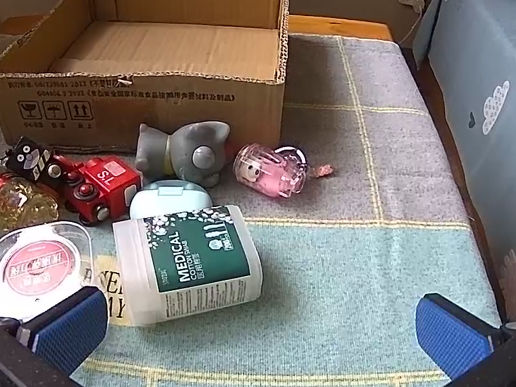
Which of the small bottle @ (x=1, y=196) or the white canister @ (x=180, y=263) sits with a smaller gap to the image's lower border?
the white canister
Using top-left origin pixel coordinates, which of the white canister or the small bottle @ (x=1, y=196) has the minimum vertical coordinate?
the small bottle
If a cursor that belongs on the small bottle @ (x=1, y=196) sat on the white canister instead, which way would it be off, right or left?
right
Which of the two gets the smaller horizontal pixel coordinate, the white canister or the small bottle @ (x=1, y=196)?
the small bottle
